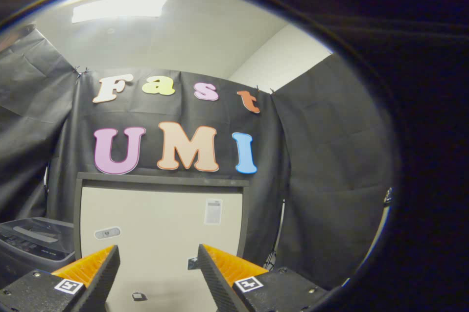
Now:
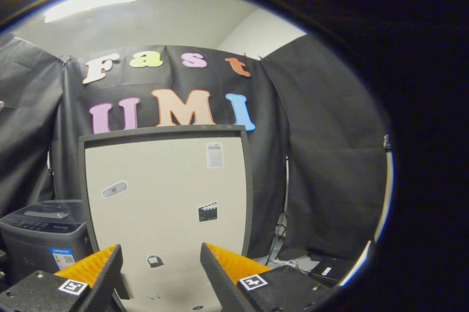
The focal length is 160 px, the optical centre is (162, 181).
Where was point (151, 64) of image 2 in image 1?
[162, 92]
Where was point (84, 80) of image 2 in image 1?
[94, 99]
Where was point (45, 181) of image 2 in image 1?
[39, 196]
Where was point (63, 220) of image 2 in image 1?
[52, 246]
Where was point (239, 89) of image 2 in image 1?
[246, 128]
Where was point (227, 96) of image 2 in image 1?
[233, 134]
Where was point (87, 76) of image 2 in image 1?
[98, 95]
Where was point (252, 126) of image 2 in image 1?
[254, 169]
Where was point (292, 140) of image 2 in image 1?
[291, 182]
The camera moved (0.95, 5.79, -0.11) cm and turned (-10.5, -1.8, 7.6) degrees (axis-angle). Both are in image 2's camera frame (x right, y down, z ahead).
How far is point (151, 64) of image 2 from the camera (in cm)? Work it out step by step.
Same point in image 1: (162, 92)
Lens distortion: too large to triangulate
Estimated depth ≈ 77.0 cm
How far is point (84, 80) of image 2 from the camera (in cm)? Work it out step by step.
Same point in image 1: (94, 99)
Lens distortion: too large to triangulate
Estimated depth ≈ 75.6 cm
